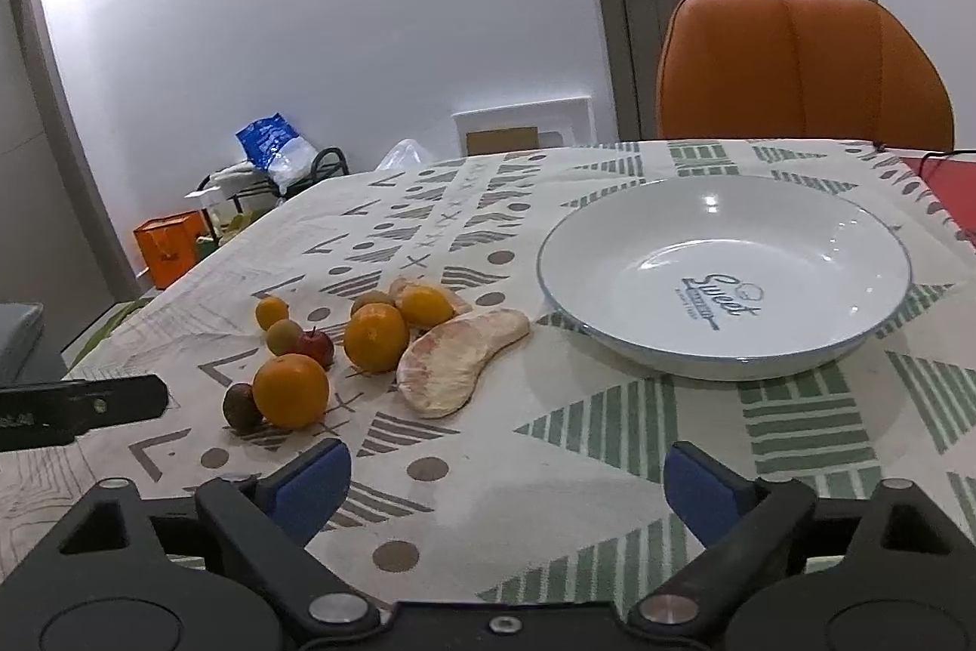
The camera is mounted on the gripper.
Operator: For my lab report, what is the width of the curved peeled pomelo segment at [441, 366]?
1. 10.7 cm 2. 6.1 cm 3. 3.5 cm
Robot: 3
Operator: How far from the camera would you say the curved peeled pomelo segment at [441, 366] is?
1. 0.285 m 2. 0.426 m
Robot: 1
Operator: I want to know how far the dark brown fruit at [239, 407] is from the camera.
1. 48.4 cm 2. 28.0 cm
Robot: 2
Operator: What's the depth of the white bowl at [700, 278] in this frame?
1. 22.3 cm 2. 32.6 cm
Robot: 2
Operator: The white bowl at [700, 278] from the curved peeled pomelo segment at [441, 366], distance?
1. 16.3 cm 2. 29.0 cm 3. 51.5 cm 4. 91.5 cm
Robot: 1
